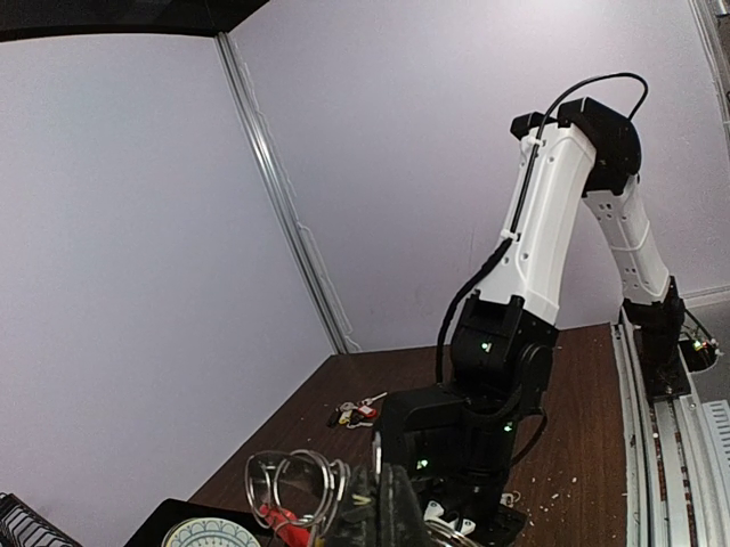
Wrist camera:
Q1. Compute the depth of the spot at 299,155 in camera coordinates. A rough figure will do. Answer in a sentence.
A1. It's 90 cm away.

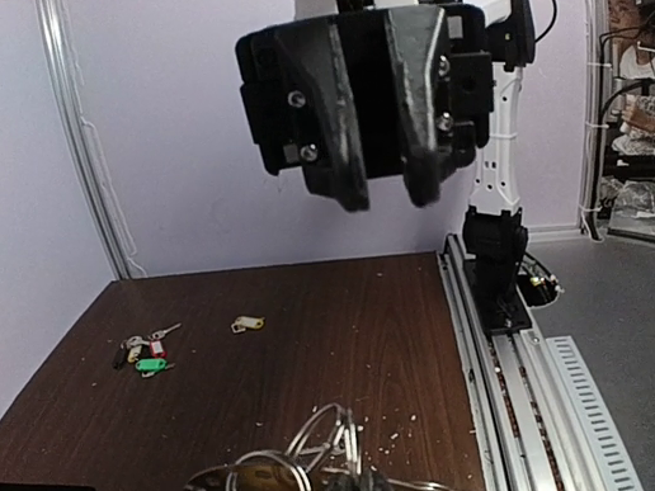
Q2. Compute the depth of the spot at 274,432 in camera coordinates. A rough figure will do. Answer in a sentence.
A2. It's 45 cm away.

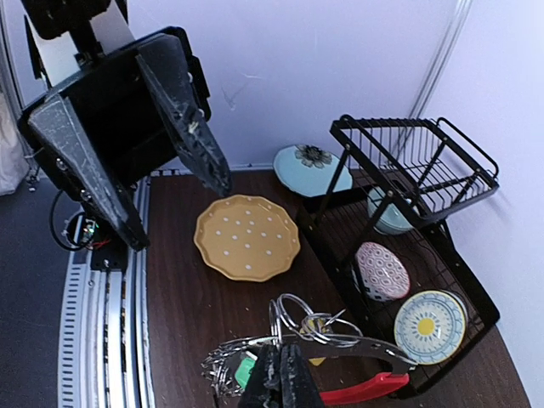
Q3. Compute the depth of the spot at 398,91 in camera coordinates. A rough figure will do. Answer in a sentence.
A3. It's 69 cm away.

